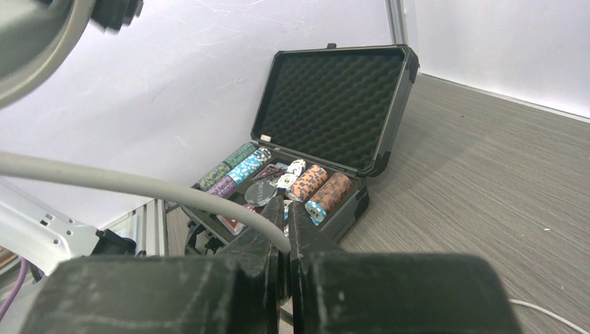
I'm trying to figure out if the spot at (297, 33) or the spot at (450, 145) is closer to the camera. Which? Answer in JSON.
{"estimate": "spot at (450, 145)"}

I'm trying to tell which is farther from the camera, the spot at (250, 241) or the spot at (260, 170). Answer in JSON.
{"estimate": "spot at (260, 170)"}

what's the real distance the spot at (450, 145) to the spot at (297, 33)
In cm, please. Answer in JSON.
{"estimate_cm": 41.3}

